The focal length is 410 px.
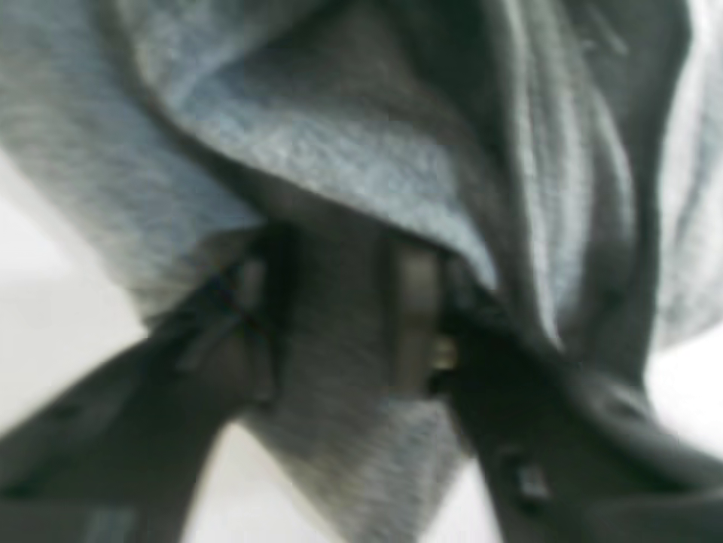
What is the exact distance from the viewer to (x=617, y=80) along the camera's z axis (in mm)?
133

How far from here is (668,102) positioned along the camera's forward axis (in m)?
0.135

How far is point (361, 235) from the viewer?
0.333ft

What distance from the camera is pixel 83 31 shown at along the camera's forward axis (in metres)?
0.086

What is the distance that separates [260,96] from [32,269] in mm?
66

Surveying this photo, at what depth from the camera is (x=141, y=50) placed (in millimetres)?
88

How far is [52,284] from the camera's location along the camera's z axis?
0.092 meters

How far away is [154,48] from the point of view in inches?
3.46

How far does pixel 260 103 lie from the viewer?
3.78 inches

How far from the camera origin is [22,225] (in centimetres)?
8.9

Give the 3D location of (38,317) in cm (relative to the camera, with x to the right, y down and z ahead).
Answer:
(-7.6, 1.1, 9.3)

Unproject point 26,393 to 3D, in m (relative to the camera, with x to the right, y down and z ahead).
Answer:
(-0.079, 0.029, 0.093)

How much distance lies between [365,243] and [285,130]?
0.033 m

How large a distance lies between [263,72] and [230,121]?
16 millimetres

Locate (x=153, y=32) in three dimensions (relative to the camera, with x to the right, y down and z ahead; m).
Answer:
(-0.045, -0.052, 0.088)
